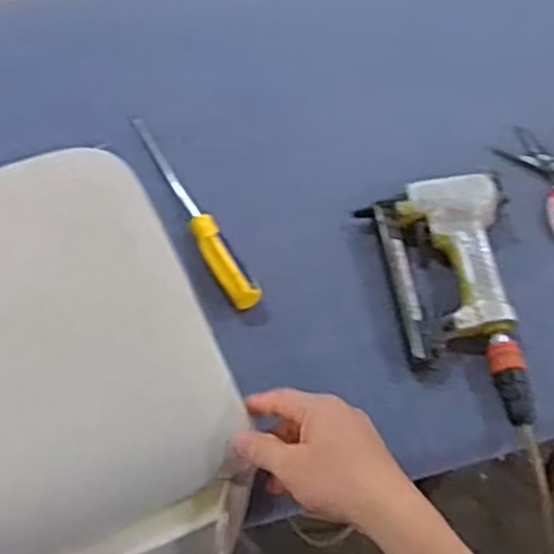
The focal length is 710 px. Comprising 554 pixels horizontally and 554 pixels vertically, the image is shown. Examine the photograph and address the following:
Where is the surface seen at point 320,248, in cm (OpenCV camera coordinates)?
(4.0, -2.6, 73.6)

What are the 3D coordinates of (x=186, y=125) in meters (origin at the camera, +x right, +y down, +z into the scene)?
(-0.107, -0.173, 0.837)

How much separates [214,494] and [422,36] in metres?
0.667

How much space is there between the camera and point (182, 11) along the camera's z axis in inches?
37.17

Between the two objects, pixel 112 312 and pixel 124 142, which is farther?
pixel 124 142

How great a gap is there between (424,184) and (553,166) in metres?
0.156

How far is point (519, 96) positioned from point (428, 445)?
449mm

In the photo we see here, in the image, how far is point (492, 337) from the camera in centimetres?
68.0

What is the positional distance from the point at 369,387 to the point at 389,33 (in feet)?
1.692

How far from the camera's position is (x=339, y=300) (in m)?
0.710

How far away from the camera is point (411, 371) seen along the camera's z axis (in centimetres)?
67.3

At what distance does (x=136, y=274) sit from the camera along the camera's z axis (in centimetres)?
63.5

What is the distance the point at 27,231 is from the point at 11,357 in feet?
0.414

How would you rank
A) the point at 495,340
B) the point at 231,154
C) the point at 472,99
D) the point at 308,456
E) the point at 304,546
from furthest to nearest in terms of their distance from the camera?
1. the point at 304,546
2. the point at 472,99
3. the point at 231,154
4. the point at 495,340
5. the point at 308,456

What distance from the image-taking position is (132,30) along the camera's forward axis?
925mm

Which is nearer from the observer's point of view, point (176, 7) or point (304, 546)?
point (176, 7)

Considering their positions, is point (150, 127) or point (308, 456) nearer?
point (308, 456)

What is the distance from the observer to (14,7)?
91.2 centimetres

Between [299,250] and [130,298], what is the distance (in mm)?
193

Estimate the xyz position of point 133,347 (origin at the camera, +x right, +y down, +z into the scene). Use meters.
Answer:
(-0.125, 0.061, 0.604)

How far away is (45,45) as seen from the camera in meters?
0.908

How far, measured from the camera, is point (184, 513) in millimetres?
552

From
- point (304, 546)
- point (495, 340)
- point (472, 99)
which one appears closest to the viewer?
point (495, 340)
